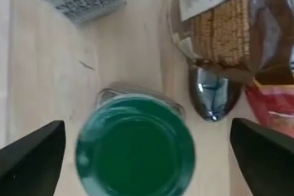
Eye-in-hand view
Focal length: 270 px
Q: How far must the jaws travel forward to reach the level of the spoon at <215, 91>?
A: 7 cm
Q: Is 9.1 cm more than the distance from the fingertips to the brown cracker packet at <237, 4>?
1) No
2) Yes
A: 2
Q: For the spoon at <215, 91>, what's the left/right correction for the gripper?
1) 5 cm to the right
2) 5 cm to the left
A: 1
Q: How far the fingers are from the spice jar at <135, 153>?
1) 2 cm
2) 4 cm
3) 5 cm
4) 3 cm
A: 1
